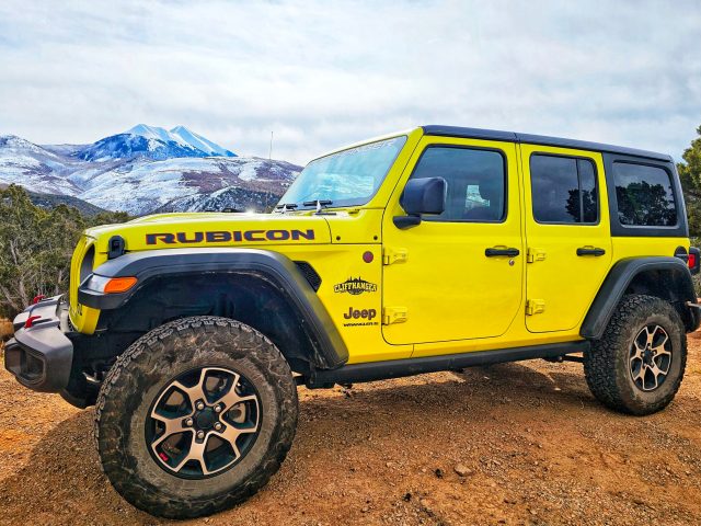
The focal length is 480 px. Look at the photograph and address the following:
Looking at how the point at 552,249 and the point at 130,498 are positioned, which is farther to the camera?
the point at 552,249

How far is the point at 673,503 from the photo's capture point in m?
2.41

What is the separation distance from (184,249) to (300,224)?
61 cm

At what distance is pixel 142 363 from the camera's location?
7.17 feet

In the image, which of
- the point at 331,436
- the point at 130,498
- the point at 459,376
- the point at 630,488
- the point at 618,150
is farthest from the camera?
the point at 459,376

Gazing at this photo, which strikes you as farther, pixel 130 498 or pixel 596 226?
pixel 596 226

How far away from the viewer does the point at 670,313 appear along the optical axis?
3736 millimetres

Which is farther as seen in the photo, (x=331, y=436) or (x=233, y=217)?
(x=331, y=436)

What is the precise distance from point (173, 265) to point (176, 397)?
0.63 m

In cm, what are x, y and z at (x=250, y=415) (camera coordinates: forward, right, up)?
(238, -50, -76)

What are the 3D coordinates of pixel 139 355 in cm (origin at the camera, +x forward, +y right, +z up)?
(219, -96, -42)

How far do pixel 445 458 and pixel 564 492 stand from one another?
67 cm

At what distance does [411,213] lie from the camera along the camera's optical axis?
2655 mm

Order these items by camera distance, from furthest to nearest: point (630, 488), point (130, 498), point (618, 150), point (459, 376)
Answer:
point (459, 376) → point (618, 150) → point (630, 488) → point (130, 498)

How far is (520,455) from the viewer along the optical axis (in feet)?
9.56

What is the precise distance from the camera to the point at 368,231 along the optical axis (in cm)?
270

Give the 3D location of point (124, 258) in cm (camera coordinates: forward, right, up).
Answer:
(225, -106, 2)

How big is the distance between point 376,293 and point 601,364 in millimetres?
2029

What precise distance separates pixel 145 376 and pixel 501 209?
2353mm

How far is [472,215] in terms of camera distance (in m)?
3.09

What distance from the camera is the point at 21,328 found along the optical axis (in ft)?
9.03

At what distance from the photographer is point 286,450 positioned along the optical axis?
7.92ft

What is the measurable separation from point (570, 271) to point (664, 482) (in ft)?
4.56
